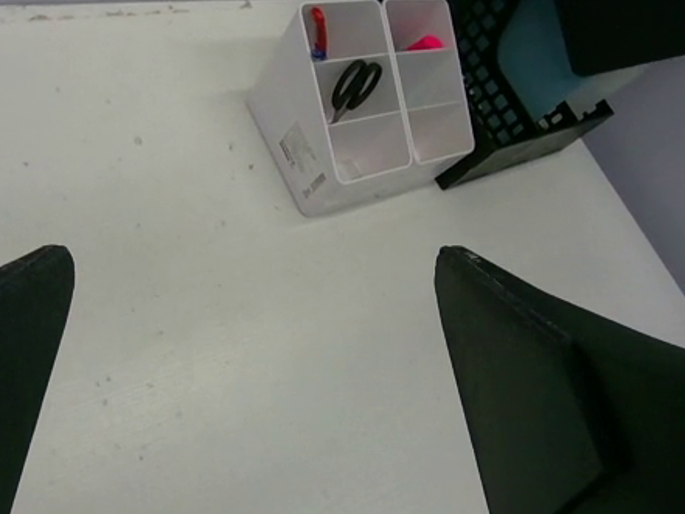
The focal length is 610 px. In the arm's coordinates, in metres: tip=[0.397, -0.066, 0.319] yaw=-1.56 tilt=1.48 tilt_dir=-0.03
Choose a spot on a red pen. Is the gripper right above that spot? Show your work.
Red pen: at (319, 52)
Spot straight below the gripper: (65, 466)
Error right in the image ≈ 0.142 m
Error up in the image ≈ 0.332 m
Image right, in the arm's axes = (cos(yaw), sin(yaw)) = (cos(-1.56), sin(-1.56)) = (0.011, -1.000)
Image up, in the arm's axes = (-sin(yaw), cos(yaw)) = (1.000, 0.011)
Move = error right × image right + error up × image up = 0.142 × (0.011, -1.000) + 0.332 × (1.000, 0.011) = (0.334, -0.138) m
Goal = tip + move = (0.397, -0.066) + (0.334, -0.138) = (0.731, -0.204) m
Length of the move = √(0.334² + (-0.138)²) = 0.361 m
Lined up (within 0.02 m)? 0.361 ≥ 0.02, so no
